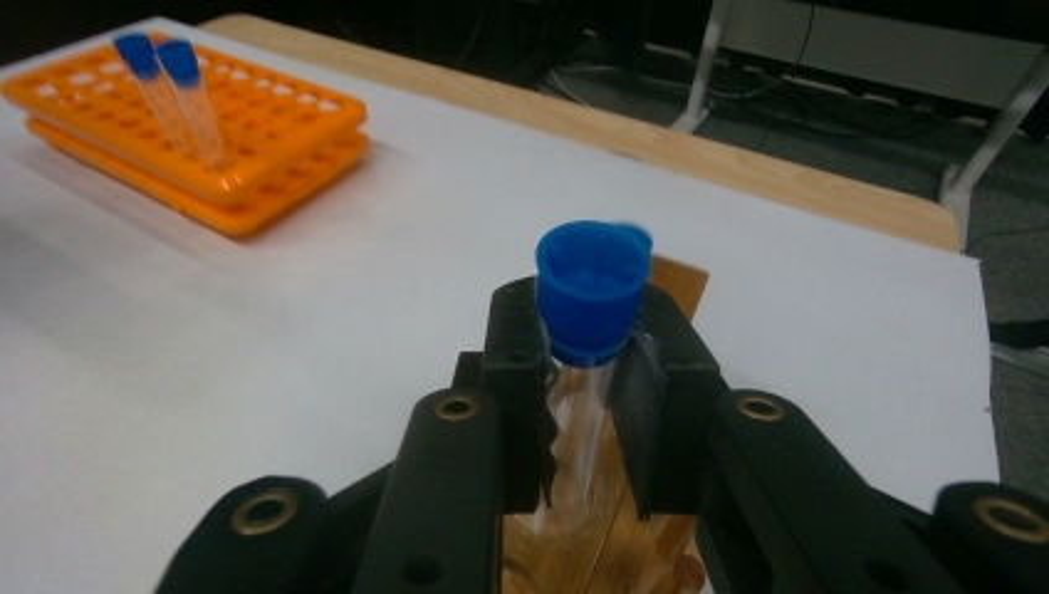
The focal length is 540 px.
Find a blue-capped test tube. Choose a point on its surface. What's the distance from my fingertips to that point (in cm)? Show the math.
Where the fingertips would meet: pixel (565, 327), depth ~ 11.2 cm
Blue-capped test tube: pixel (176, 55), depth ~ 25.8 cm
Ahead = object depth - fingertip depth = 25.8 - 11.2 = 14.6 cm
Right of the fingertips ~ -17.7 cm
Down from the fingertips ~ -12.3 cm
Total distance = sqrt(ahead**2 + right**2 + down**2) = sqrt(14.6**2 + (-17.7)**2 + (-12.3)**2) = 26.0 cm
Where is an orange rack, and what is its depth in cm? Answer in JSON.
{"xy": [290, 122], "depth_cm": 34.8}
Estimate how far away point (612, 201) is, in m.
0.37
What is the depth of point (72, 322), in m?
0.29
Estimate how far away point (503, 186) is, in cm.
38.3
